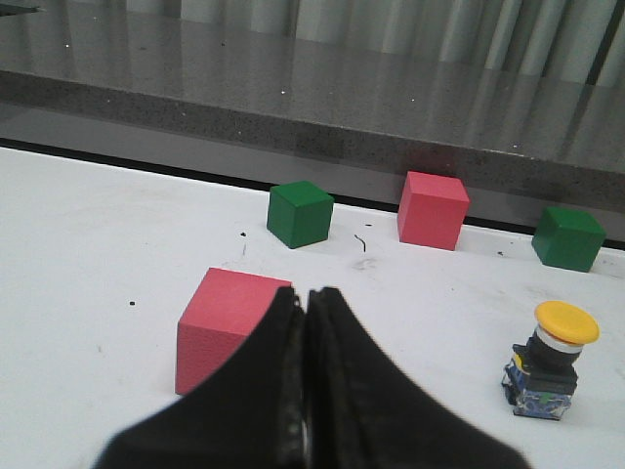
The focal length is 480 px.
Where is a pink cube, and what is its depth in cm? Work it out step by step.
Location: (435, 200)
Edges: (427, 245), (439, 175)
Size in pixels = sqrt((439 - 427)^2 + (245 - 175)^2) = 71 px
Actual size: about 7.9 cm
Depth = focal length * actual size / size in pixels = 480 * 7.9 / 71 = 53.4 cm
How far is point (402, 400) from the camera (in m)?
0.07
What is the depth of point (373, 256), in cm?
48.7
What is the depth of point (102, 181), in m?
0.56
